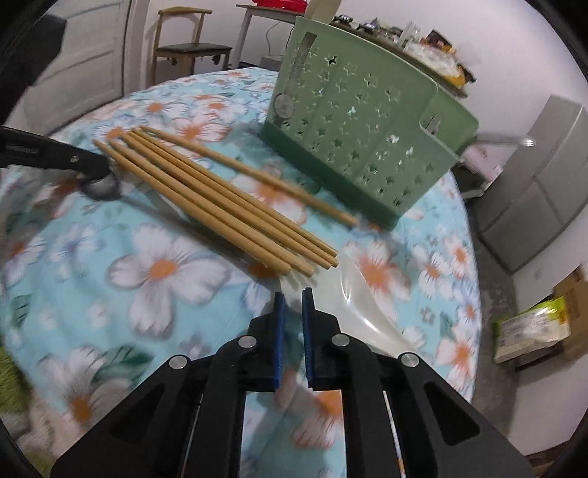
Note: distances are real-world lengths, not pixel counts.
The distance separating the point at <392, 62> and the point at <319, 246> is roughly 14.4 centimeters.
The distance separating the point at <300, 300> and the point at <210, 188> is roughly 9.1 centimeters.
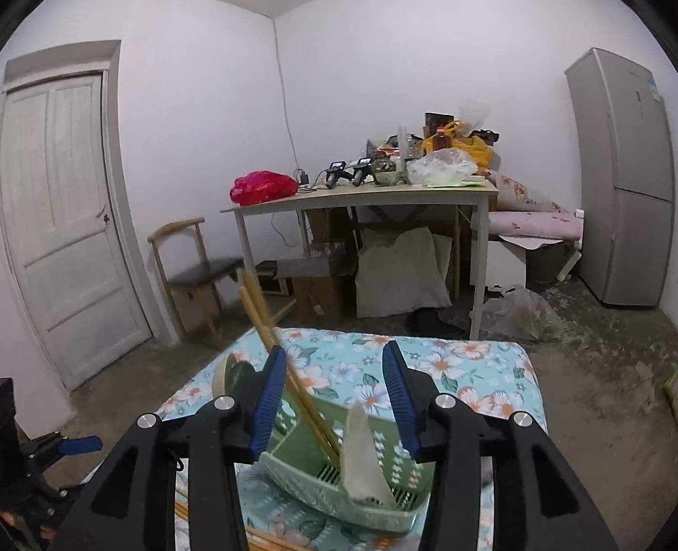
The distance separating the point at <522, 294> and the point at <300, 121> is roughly 228.0 centimeters.
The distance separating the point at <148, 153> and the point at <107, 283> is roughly 85.1 centimeters.
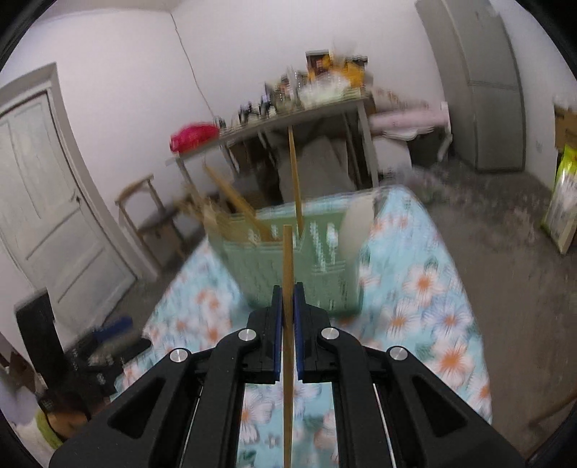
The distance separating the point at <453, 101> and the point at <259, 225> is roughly 213.5 centimeters.
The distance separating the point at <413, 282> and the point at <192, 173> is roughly 208.6 centimeters.
